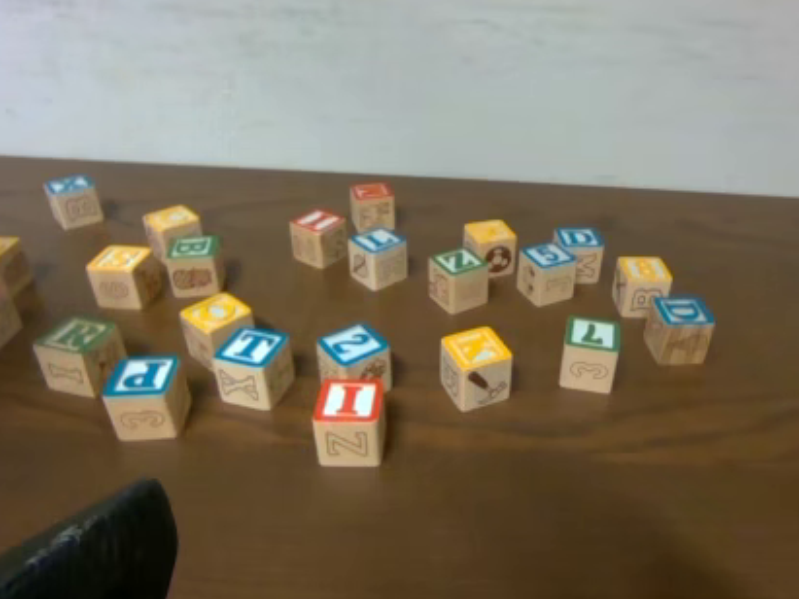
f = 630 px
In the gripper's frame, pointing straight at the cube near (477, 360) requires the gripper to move down.
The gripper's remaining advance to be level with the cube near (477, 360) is 21.5 centimeters.
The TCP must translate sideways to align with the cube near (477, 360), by 0.4 centimeters left.
